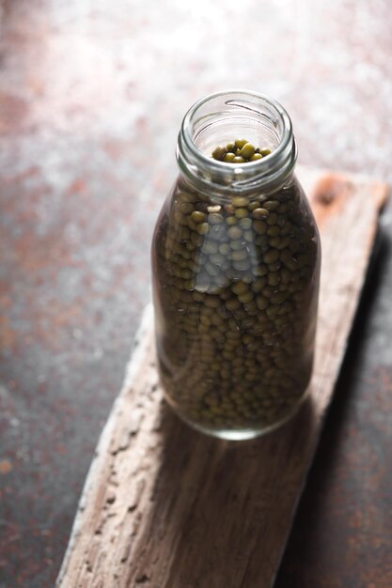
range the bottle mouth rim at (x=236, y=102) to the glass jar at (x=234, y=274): 64 millimetres.
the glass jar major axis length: 129 millimetres.
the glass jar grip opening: 62 millimetres.
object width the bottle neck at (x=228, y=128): 42 millimetres.
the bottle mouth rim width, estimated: 40 millimetres.
